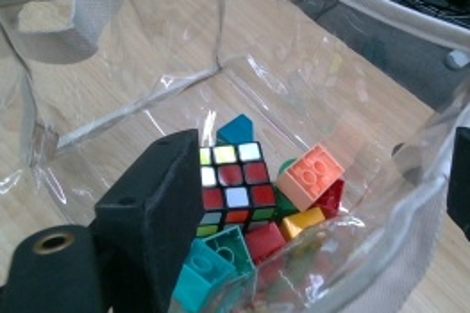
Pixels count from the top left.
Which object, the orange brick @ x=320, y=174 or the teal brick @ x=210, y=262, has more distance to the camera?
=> The orange brick.
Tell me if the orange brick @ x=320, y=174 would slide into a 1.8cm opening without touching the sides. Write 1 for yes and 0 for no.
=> 0
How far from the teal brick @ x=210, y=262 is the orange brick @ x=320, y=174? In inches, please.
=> 4.3in.
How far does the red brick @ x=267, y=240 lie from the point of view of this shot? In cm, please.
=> 27.9cm.
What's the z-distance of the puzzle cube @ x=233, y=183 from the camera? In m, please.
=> 0.273m.
